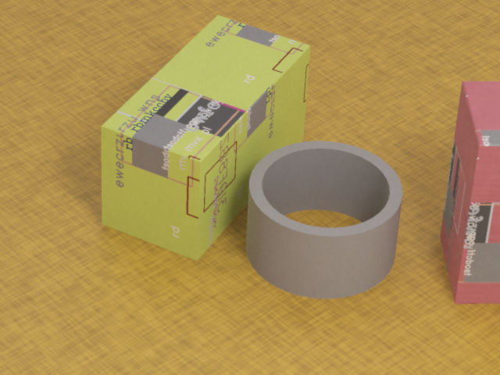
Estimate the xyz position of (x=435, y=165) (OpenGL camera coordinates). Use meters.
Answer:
(0.120, 0.014, -1.164)

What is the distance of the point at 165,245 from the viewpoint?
1084 millimetres

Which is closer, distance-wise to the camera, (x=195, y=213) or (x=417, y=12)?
(x=195, y=213)

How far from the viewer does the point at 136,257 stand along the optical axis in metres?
1.079

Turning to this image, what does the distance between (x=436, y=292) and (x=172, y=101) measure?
19.5 centimetres

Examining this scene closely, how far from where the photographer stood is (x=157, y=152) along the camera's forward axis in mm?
1044

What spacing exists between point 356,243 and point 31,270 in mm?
194

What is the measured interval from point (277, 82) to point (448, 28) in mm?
235

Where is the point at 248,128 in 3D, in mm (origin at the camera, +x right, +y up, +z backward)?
(-1, 36, -1082)

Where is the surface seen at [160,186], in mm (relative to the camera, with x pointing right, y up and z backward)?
(-53, 1, -1058)

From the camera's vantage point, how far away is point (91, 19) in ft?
4.202

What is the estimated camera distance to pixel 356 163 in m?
1.092

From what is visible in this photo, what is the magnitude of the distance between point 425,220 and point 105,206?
200mm

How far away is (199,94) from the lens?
3.554 ft

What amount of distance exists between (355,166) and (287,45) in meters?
0.093

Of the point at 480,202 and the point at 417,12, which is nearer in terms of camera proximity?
the point at 480,202

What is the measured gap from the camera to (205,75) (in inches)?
43.27

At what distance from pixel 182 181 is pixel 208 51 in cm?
11.0

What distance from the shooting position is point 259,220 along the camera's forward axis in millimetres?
1048

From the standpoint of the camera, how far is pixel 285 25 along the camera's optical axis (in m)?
1.286
